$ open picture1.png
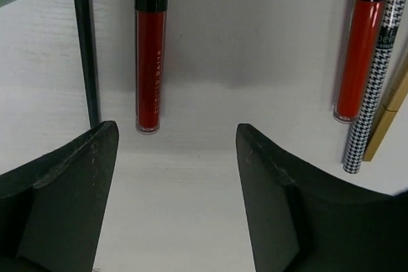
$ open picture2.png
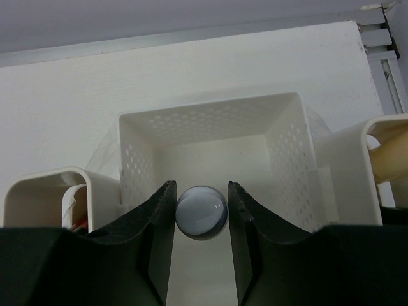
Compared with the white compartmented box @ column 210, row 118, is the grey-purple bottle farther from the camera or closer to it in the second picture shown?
closer
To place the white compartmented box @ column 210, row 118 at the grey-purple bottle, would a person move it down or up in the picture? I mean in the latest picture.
down
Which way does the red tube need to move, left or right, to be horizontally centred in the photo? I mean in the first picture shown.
left
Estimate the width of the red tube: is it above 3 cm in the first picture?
no
